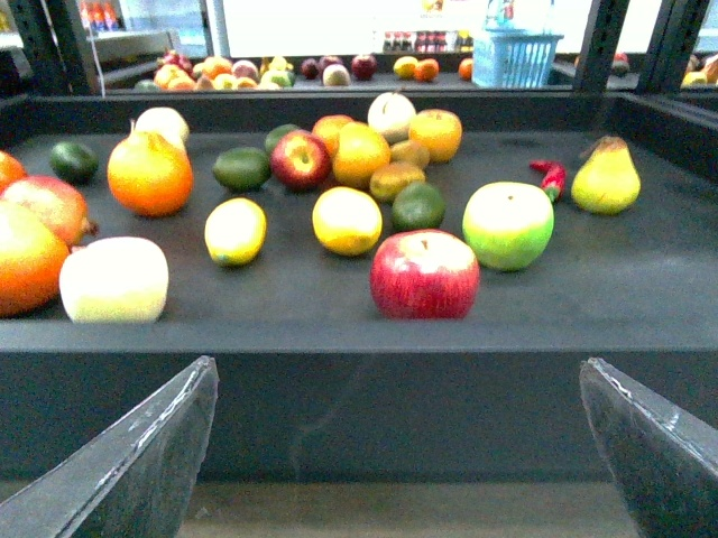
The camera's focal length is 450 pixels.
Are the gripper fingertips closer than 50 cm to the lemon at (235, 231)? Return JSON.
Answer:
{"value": true}
